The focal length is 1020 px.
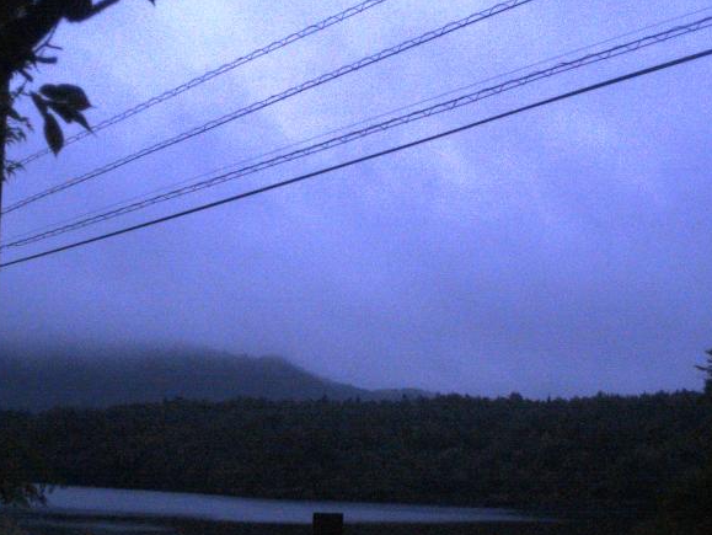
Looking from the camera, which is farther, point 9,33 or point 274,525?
point 274,525

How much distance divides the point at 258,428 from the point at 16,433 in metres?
27.2

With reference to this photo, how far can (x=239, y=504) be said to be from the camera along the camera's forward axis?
41673 mm

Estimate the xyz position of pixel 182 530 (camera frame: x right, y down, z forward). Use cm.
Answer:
(-508, 772, 2986)

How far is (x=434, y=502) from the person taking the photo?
44096 millimetres

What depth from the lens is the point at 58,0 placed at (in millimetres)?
4547

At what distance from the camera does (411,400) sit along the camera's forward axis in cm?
5745

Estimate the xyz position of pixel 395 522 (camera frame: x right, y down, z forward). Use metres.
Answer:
(1.20, 7.77, 31.06)

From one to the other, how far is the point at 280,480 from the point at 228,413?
28.7ft

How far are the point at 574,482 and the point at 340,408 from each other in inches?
729

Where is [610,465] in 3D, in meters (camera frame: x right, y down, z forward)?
(9.77, 7.60, 39.01)

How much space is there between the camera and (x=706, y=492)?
2019 centimetres

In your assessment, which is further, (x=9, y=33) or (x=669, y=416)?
(x=669, y=416)

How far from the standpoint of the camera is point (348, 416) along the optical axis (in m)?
52.8

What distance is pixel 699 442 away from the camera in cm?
2632

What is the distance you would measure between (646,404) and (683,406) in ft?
6.97

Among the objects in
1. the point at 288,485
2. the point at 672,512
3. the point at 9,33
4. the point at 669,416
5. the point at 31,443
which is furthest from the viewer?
the point at 288,485

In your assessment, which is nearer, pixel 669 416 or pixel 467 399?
pixel 669 416

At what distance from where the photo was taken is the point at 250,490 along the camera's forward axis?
4976 cm

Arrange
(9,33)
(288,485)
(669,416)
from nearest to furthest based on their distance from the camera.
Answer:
(9,33) → (669,416) → (288,485)

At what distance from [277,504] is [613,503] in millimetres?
13529

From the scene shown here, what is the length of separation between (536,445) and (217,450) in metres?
17.7

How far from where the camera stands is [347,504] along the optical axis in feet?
137
